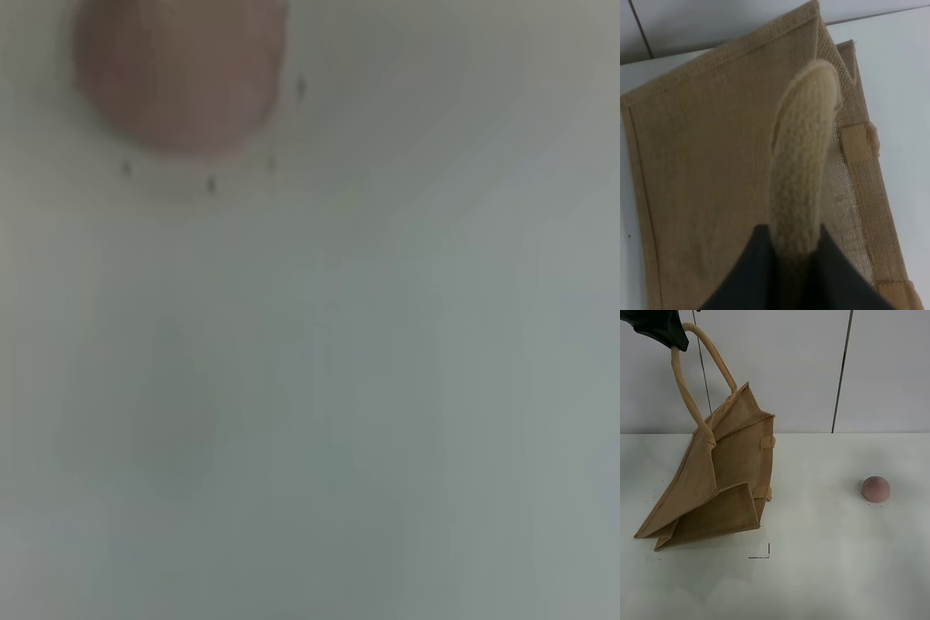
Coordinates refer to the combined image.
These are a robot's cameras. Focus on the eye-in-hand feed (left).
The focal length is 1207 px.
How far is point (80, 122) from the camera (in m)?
0.407
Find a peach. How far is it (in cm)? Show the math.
Pixel: (179, 52)
Opposite edges: (72, 60), (285, 60)
Span in the image = 285 - 72 = 213 px
Actual span ~ 6.7 cm
Distance = focal length * actual span / span in the image = 1207 * 6.7 / 213 = 38.0 cm
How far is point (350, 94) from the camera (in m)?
0.408
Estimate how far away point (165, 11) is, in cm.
35.9
